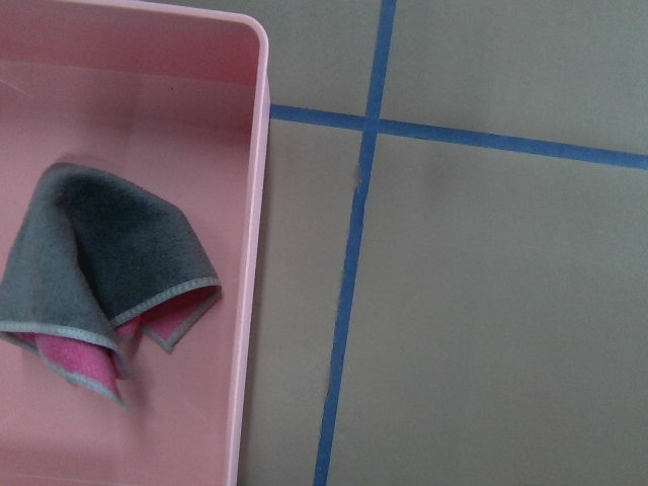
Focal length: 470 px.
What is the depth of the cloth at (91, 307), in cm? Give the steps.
Physical size ≈ 12.9 cm
Edges: (57, 371), (152, 194)
Apparent size = √((152 - 57)² + (371 - 194)²) = 201 px
Depth = focal length × physical size / apparent size = 470 × 12.9 / 201 = 30.2 cm
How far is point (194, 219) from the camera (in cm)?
34.3
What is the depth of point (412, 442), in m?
0.36
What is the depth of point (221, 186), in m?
0.34
